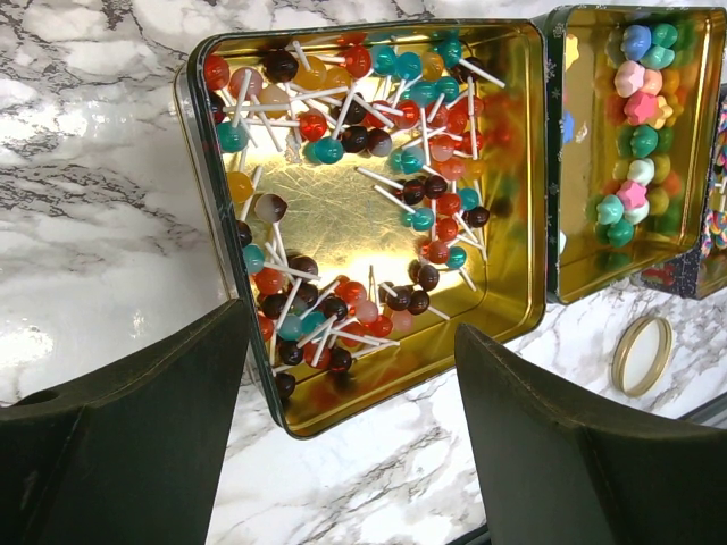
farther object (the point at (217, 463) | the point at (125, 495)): The point at (217, 463).
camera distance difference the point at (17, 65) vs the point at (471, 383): 4 centimetres.
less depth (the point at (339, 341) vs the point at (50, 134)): The point at (50, 134).
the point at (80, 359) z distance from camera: 20 centimetres.
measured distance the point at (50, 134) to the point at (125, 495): 16 centimetres.
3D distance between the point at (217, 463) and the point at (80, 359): 12 centimetres.
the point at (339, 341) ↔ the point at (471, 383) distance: 14 centimetres.
